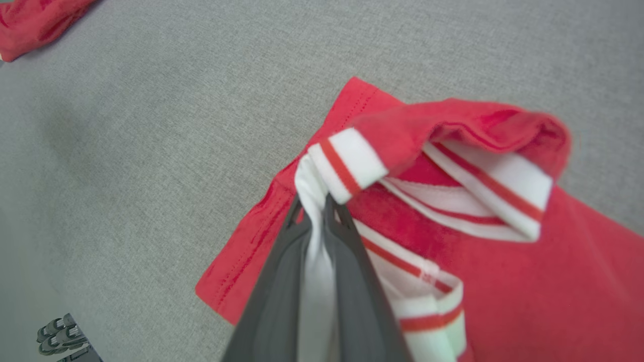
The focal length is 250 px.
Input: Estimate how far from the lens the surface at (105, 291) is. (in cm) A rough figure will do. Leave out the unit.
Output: 17
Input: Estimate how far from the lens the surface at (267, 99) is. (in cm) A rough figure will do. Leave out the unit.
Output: 18
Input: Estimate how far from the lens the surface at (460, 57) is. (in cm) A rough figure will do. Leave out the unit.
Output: 16
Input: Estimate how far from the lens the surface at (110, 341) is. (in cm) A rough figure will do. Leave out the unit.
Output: 16
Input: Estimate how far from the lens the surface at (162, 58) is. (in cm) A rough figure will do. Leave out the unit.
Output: 21
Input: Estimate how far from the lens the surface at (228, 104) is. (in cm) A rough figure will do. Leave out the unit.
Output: 18
